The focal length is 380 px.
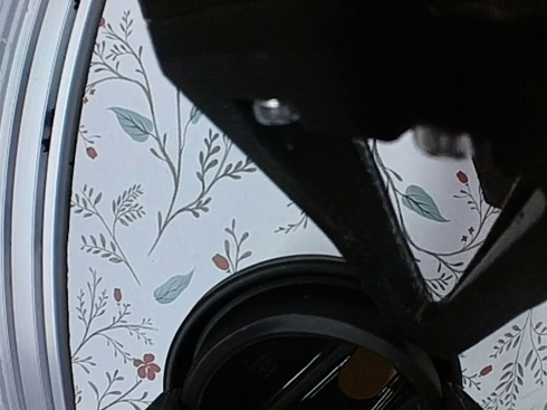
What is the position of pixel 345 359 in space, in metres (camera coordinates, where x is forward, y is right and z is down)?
(0.085, 0.017, 0.037)

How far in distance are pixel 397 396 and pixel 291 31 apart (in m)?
0.086

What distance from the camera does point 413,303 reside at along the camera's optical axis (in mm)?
69

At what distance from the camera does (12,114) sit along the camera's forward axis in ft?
0.712

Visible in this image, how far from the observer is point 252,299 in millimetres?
95

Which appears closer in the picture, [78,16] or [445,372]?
[445,372]

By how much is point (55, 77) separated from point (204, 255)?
155 mm

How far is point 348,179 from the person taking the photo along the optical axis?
0.195 ft

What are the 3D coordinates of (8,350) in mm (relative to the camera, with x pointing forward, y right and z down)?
(223, -200, 104)

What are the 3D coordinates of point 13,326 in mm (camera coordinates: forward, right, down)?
(222, -189, 85)

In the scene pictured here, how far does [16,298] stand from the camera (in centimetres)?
22.1

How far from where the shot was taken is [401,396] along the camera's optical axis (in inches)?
3.26

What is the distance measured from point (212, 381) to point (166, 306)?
0.455 feet

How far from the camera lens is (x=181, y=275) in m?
0.214

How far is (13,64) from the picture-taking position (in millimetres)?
216

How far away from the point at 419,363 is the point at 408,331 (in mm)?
15

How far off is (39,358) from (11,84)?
19.1 centimetres

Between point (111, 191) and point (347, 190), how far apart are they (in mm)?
190

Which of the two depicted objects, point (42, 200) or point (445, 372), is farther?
point (42, 200)

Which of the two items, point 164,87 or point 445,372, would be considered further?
point 164,87

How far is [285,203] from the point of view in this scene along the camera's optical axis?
209 mm
